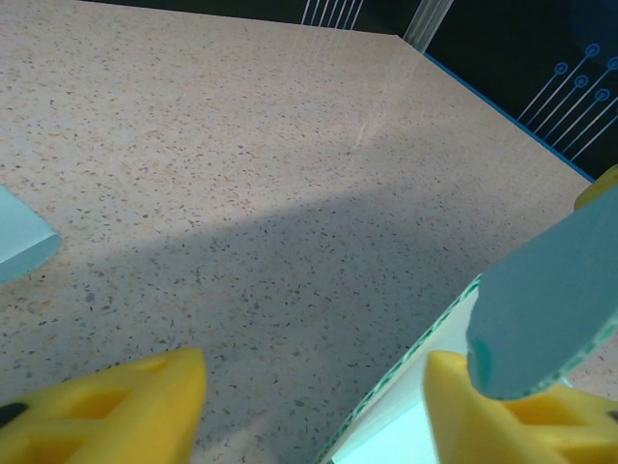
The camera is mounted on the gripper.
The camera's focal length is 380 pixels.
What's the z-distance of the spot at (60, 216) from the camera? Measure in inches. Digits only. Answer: 8.3
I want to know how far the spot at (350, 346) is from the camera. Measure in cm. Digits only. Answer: 22.1
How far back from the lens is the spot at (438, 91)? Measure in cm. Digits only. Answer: 58.6
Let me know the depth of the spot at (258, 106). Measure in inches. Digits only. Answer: 14.4
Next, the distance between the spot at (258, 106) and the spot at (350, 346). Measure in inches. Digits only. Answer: 9.8
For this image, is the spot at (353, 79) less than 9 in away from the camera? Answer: Nope
